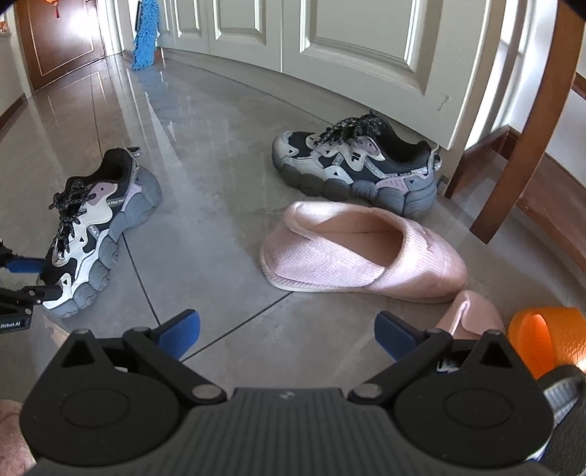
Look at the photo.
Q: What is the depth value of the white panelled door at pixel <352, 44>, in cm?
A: 34.8 cm, roughly.
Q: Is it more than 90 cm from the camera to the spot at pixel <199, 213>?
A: no
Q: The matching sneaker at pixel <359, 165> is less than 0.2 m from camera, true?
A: no
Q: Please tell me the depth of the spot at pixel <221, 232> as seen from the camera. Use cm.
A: 34.1 cm, roughly.
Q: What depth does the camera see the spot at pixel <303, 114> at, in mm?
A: It's 556 mm away.
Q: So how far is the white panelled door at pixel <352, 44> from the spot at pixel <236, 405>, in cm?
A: Around 48.8 cm.
